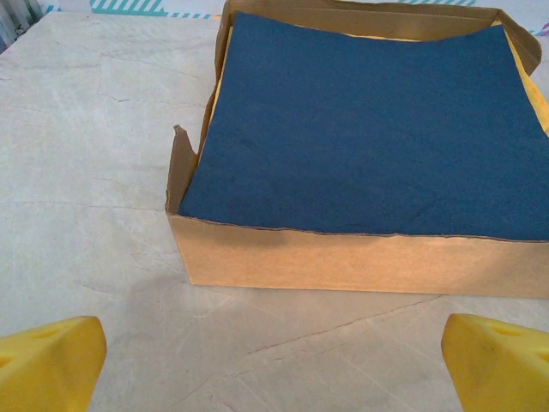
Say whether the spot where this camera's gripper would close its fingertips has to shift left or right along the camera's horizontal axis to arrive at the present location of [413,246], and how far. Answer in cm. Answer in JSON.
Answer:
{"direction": "right", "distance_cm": 5.2}

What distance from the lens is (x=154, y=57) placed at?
1.003ft

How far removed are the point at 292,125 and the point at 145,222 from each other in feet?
0.33

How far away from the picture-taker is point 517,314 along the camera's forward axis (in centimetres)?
16.1

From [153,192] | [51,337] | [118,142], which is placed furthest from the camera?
[118,142]

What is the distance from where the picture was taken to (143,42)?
323 mm

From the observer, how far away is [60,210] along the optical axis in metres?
0.19

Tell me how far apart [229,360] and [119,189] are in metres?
0.12

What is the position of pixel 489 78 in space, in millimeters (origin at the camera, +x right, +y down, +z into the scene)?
(148, -87, 225)

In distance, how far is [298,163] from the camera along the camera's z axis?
0.584 feet

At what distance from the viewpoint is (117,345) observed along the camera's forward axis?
147 mm

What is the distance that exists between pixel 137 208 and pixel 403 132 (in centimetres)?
16.1

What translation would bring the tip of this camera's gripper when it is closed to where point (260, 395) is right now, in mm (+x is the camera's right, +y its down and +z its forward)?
(-5, 42, 44)

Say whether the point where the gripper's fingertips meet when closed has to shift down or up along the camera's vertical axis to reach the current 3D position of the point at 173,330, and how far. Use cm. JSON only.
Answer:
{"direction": "down", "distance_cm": 2.1}

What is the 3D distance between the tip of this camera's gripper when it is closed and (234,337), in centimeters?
6.5

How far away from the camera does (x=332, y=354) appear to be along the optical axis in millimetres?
147

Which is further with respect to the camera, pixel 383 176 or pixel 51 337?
pixel 383 176

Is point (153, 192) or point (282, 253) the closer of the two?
point (282, 253)

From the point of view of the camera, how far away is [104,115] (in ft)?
0.82

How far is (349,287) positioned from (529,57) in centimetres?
20.2

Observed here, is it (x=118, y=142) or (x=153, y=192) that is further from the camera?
(x=118, y=142)

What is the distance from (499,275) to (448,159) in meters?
0.07

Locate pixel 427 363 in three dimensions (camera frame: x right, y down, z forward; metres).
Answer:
(0.069, 0.068, 0.146)

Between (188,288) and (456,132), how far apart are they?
0.17 meters

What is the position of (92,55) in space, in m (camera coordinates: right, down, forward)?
(-0.162, -0.139, 0.305)

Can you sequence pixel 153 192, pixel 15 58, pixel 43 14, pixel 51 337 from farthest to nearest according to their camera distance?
pixel 43 14 > pixel 15 58 > pixel 153 192 > pixel 51 337

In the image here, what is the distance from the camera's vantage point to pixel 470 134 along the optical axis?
0.639 ft
